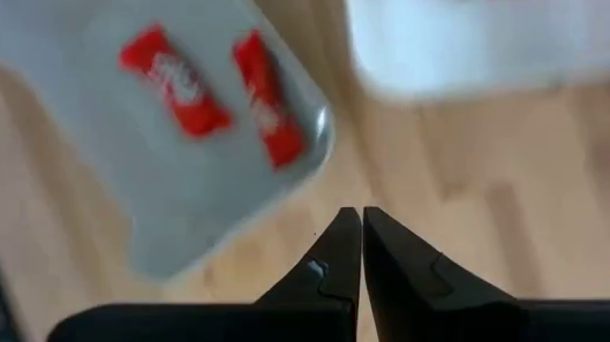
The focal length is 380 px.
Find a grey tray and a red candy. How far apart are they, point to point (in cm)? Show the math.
Grey tray: at (51, 27), depth ≈ 24.2 cm
Red candy: at (151, 58), depth ≈ 24.5 cm
Gap in the image plane ≈ 6.7 cm
Depth gap = 24.5 - 24.2 = 0.3 cm
Total distance = √(gap in the image plane² + depth gap²) = √(6.7² + 0.3²) = 6.7 cm
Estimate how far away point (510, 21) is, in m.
0.220
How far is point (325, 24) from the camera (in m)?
0.243
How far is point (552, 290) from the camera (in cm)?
23.9
